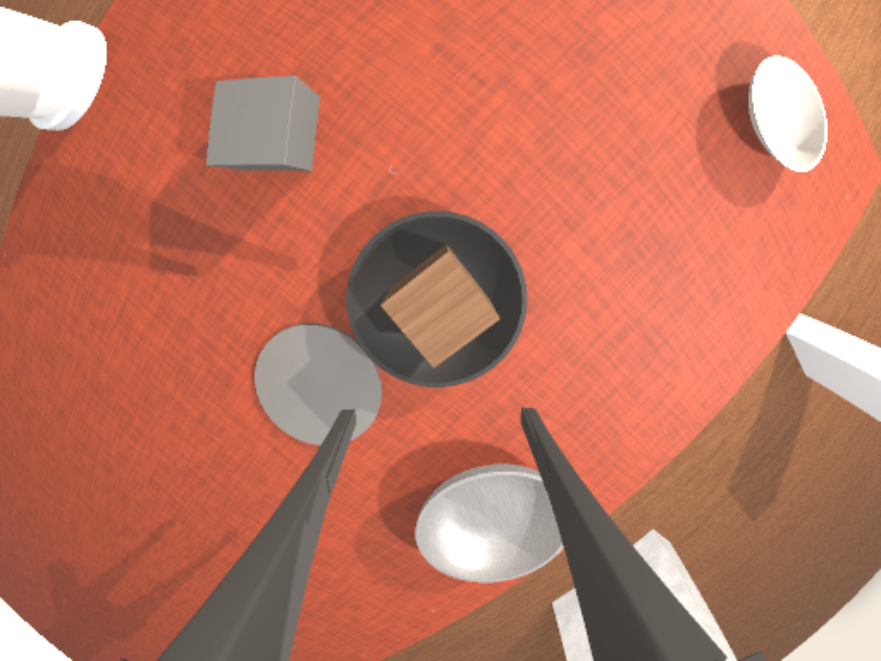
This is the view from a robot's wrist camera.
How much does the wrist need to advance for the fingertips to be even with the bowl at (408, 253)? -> 115 millimeters from the fingertips.
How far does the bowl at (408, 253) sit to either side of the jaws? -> Maybe 17 millimeters to the left.
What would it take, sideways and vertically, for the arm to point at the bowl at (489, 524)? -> I'd say 40 millimeters to the right and 162 millimeters down.
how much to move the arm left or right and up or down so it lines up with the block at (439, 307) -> Slide 1 millimeter to the right and 21 millimeters up.
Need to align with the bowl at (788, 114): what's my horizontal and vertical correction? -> Roughly 264 millimeters to the right and 166 millimeters up.
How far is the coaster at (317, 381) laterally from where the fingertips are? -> 79 millimeters to the left, roughly.
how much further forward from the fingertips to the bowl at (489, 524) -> Close to 119 millimeters.
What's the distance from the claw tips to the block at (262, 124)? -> The block at (262, 124) is 163 millimeters away.
